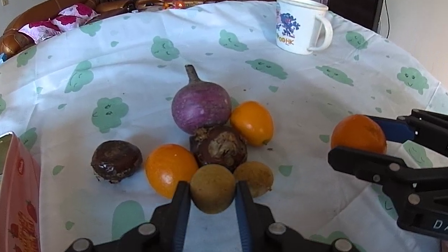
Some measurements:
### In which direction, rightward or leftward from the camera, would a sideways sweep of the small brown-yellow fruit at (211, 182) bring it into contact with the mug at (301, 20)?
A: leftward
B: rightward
B

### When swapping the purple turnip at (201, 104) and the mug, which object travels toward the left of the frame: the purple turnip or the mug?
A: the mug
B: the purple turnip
A

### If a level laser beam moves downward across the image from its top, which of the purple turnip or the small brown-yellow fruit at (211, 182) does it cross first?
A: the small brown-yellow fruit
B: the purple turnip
B

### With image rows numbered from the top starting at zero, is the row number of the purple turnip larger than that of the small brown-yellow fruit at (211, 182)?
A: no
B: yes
A

